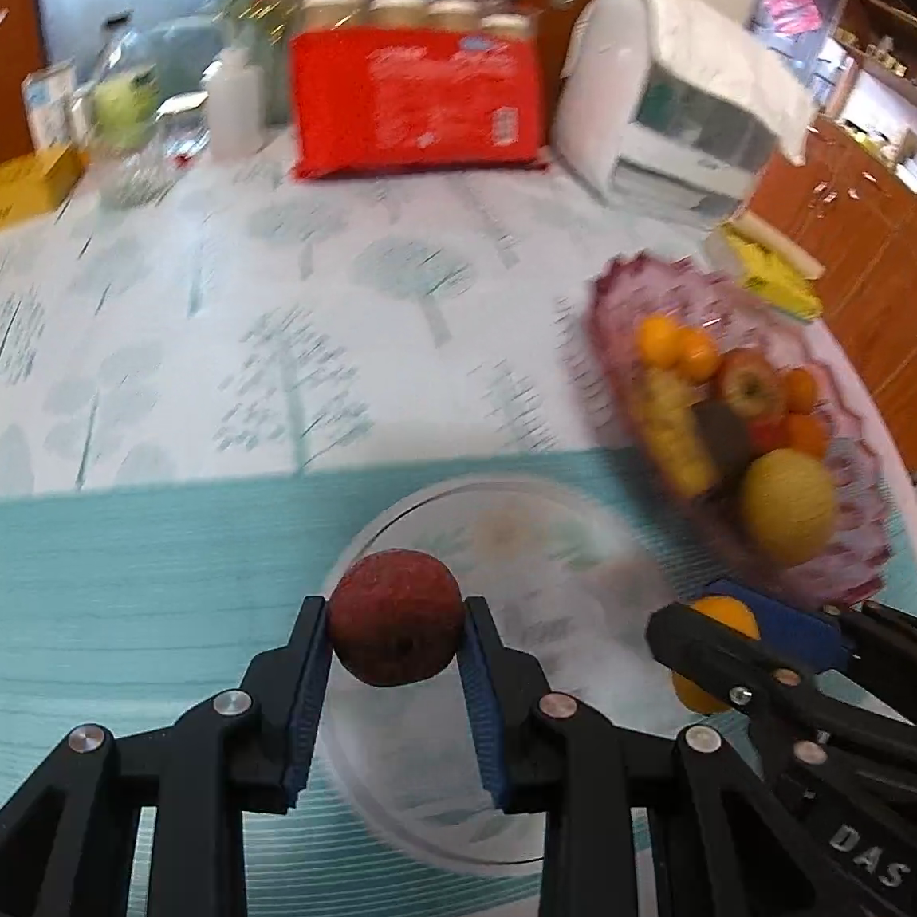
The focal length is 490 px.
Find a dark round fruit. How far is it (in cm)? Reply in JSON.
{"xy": [395, 611], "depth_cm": 10.6}
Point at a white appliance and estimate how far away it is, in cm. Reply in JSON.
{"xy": [666, 159], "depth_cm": 38.2}
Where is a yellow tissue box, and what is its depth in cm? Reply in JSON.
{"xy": [28, 187], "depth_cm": 33.6}
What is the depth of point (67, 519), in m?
0.224
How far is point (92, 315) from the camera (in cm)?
29.6
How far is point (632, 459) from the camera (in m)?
0.283
